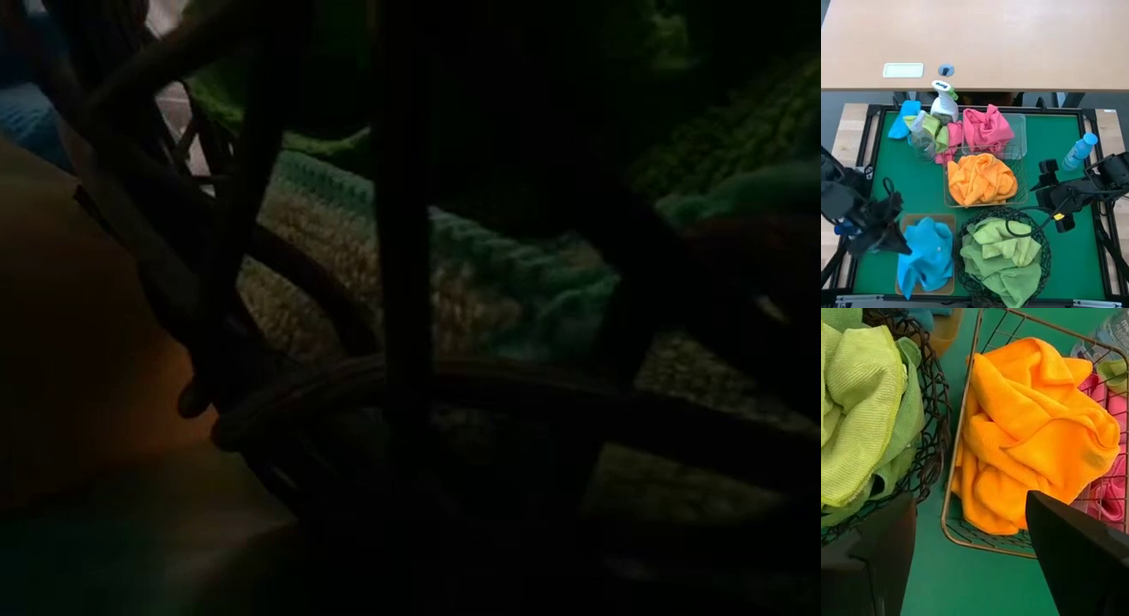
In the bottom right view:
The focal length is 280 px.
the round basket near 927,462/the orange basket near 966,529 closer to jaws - The round basket.
